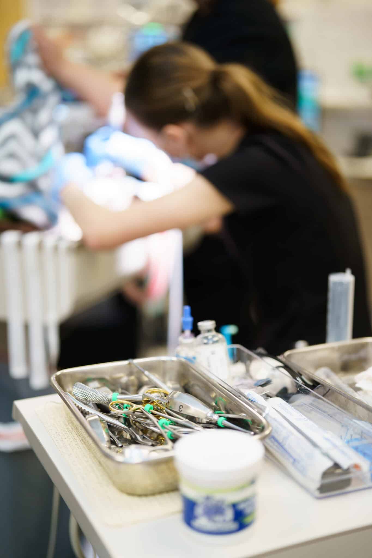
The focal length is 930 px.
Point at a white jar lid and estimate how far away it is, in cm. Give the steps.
Location: (218, 456)
Edge pixels: (174, 456), (262, 455)
Apparent size = √((262 - 174)² + (456 - 455)²) = 88 px
Actual size ≈ 7.7 cm
Depth = focal length × actual size / apparent size = 930 × 7.7 / 88 = 81.4 cm
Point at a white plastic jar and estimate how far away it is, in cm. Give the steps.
Location: (218, 482)
Edge pixels: (218, 429), (219, 542)
Apparent size = √((219 - 218)² + (542 - 429)²) = 113 px
Actual size ≈ 9.8 cm
Depth = focal length × actual size / apparent size = 930 × 9.8 / 113 = 80.7 cm
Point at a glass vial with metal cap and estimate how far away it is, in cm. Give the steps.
Location: (212, 350)
Edge pixels: (202, 321), (224, 381)
Apparent size = √((224 - 202)² + (381 - 321)²) = 64 px
Actual size ≈ 7.4 cm
Depth = focal length × actual size / apparent size = 930 × 7.4 / 64 = 107.5 cm
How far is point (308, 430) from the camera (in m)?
0.93
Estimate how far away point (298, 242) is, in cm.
142.6
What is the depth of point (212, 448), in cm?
82.6
